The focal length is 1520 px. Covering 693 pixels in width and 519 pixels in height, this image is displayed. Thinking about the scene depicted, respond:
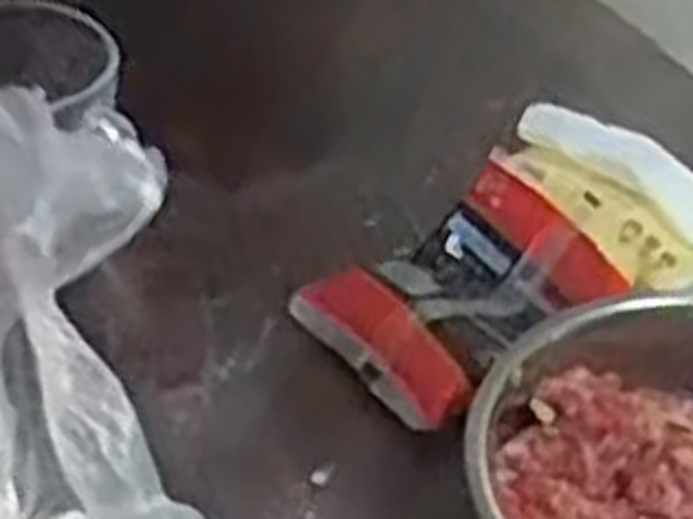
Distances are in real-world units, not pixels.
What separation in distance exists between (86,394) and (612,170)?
1.014 ft

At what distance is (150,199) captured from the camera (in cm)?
69.5

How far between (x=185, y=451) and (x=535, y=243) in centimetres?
21.8

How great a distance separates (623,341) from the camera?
0.737 metres

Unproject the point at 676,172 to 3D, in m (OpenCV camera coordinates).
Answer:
(0.176, -0.046, 0.800)

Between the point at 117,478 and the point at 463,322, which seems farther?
the point at 463,322

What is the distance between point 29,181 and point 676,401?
317 millimetres

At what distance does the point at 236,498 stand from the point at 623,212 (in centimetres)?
25.3

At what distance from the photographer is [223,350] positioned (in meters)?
0.808

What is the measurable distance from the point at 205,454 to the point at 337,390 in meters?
0.073

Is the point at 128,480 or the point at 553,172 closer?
the point at 128,480

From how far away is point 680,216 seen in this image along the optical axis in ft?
2.607

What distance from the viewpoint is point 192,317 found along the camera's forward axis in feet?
2.772

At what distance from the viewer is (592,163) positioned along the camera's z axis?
82.2 cm

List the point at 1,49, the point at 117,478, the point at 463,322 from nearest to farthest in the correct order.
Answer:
the point at 117,478
the point at 463,322
the point at 1,49

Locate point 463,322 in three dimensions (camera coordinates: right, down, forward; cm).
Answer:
(5.9, 3.2, 77.0)

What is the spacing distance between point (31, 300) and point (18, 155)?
6.4 centimetres

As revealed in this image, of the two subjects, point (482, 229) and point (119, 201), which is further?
point (482, 229)

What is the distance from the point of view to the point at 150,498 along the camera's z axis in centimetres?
66.0

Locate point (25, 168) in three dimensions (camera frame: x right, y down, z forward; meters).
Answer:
(-0.141, -0.040, 0.683)

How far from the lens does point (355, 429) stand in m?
0.747

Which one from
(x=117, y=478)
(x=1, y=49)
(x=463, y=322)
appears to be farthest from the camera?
(x=1, y=49)

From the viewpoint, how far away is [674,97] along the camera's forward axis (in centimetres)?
99.6
